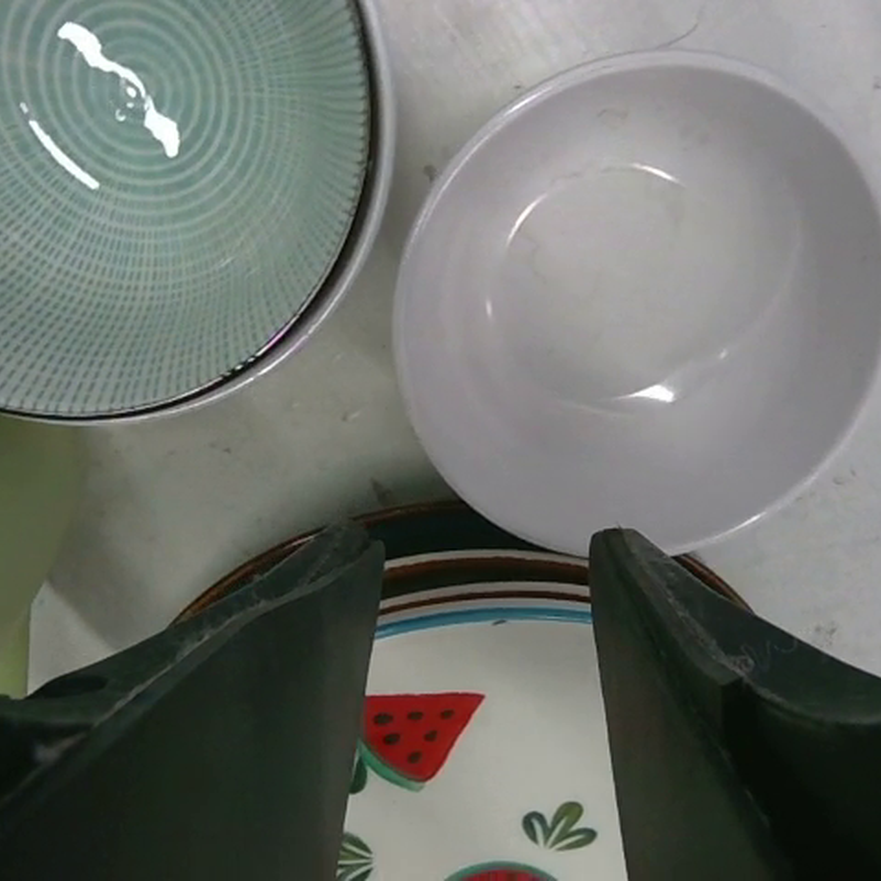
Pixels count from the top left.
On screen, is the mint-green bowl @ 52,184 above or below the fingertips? above
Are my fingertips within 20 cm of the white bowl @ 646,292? yes
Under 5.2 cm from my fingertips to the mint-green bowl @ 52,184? no
